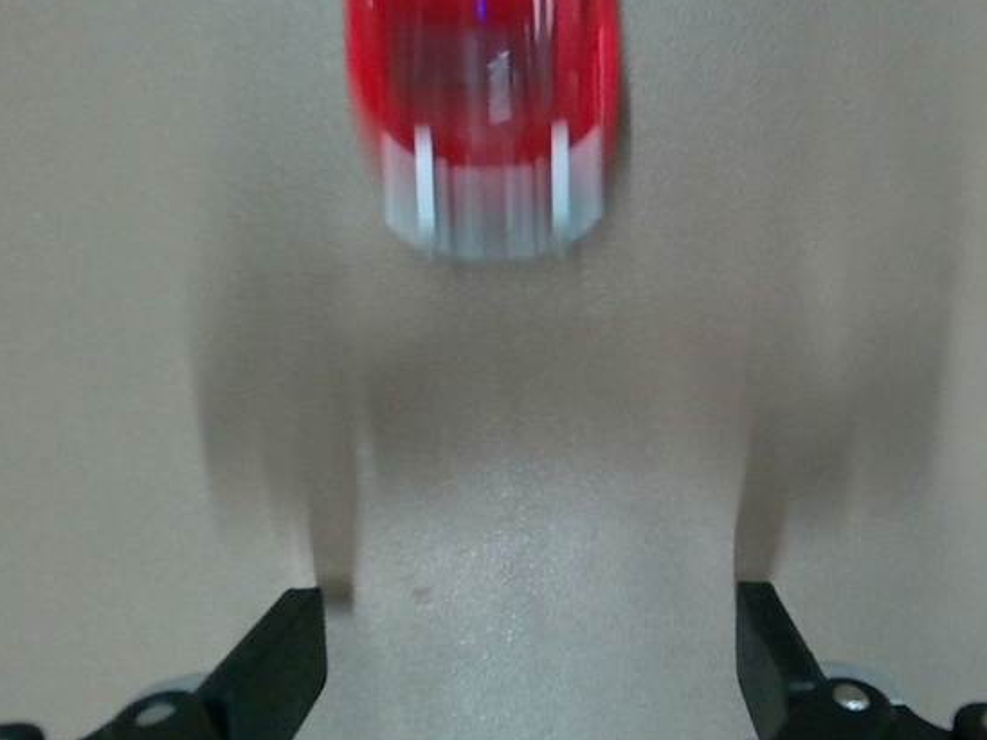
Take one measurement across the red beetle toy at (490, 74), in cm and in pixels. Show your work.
Physical size: about 4.9 cm
Edge pixels: (347, 80), (616, 70)
Size in pixels = sqrt((616 - 347)^2 + (80 - 70)^2) = 269 px
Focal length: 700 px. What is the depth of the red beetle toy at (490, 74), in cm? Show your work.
Depth = focal length * physical size / size in pixels = 700 * 4.9 / 269 = 12.8 cm
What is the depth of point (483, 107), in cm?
12.2
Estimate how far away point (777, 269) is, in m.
0.136
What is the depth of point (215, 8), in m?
0.127
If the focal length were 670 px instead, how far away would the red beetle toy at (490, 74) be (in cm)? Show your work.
Depth = focal length * physical size / size in pixels = 670 * 4.9 / 269 = 12.2 cm
